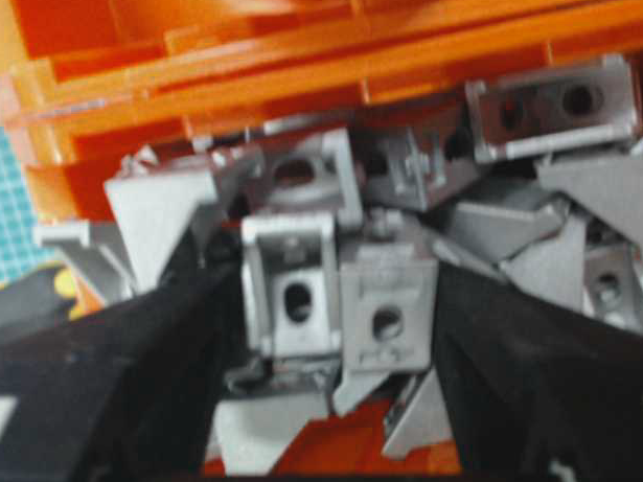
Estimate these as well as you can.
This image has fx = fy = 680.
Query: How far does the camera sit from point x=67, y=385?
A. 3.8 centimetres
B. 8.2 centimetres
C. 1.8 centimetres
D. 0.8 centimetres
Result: B
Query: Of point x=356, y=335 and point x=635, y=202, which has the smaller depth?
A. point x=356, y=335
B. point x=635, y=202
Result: A
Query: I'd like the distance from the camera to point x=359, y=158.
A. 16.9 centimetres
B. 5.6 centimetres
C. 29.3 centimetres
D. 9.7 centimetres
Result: A
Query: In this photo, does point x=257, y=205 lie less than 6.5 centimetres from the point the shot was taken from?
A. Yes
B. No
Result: B
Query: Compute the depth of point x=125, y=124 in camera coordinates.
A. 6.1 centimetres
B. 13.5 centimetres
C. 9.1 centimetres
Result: B
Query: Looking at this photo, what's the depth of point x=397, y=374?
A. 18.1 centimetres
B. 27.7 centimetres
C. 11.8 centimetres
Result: A
